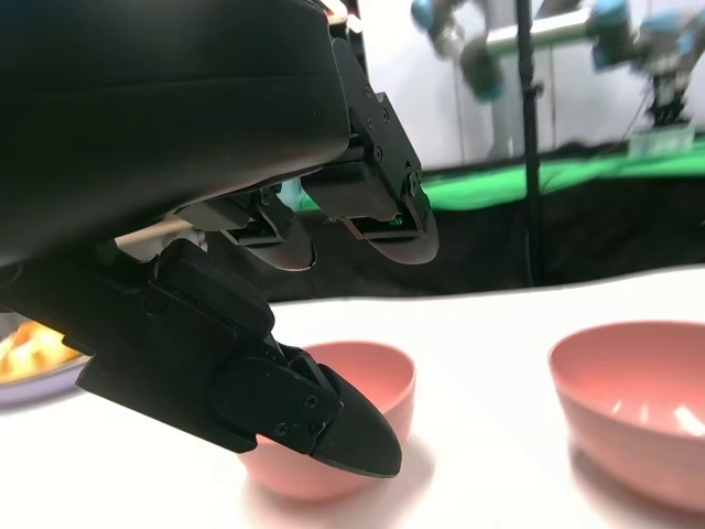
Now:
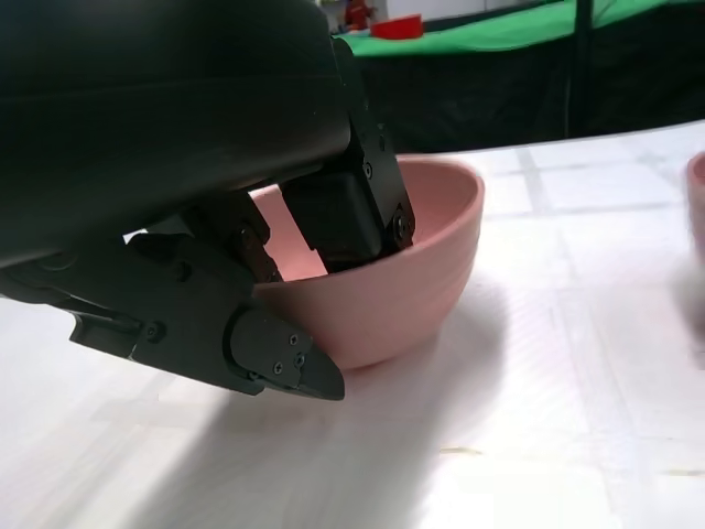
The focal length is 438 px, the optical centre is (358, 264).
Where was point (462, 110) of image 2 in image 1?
[438, 254]
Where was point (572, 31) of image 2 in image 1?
[524, 196]
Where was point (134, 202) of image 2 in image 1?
on the gripper
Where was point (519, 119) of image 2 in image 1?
[487, 262]
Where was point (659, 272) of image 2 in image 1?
[561, 417]
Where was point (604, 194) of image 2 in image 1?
[535, 347]
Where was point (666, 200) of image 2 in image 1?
hidden
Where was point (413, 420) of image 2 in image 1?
out of view
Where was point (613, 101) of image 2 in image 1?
[564, 250]
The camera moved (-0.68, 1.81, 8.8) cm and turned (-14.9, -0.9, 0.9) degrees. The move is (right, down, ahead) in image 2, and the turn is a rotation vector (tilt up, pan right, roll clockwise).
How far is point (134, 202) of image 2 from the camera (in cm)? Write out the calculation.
Same point in image 1: it moves with the camera, so can't triangulate
Estimated depth ~ 6.0 cm
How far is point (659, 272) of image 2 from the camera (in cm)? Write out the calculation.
Same point in image 1: (561, 417)
Lens distortion: small
With the camera's turn undone = (561, 417) rotated by (14.9, 0.9, -0.9) degrees = (560, 295)
Shift in x = 560 - 659 = -99 px
Pixels from centre = 560 - 358 = 202 px
Depth = (focal length * move right - pixels from centre * move ahead) / shift = (438 * (-0.68) - 202 * 8.8) / (-99) = (-297.84 - 1777.6) / (-99) = -2075.44 / (-99) = 21.0 cm
